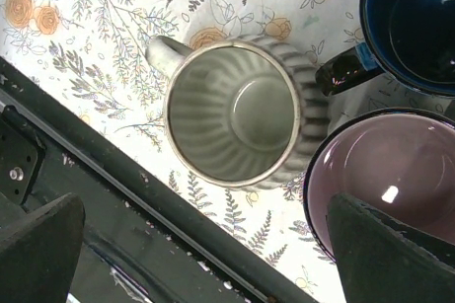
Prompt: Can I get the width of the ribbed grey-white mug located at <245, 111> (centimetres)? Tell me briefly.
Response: 10 cm or so.

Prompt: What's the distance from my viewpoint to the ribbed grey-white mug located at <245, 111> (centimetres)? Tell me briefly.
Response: Roughly 32 cm from the viewpoint.

